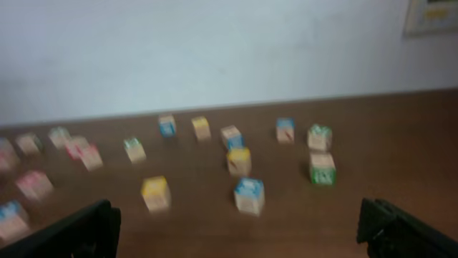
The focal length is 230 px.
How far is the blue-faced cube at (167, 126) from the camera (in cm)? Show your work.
Actual span ≈ 4.9 cm
Endpoints: (167, 115), (167, 136)
Span in the image = 136 - 115 = 21 px
Distance = focal length · actual span / span in the image = 230 · 4.9 / 21 = 53.7 cm
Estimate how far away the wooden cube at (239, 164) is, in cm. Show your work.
Actual span ≈ 4.5 cm
Endpoints: (239, 148), (239, 175)
Span in the image = 175 - 148 = 27 px
Distance = focal length · actual span / span in the image = 230 · 4.5 / 27 = 38.3 cm
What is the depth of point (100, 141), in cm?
55.6
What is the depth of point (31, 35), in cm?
59.1
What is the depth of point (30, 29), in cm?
58.4
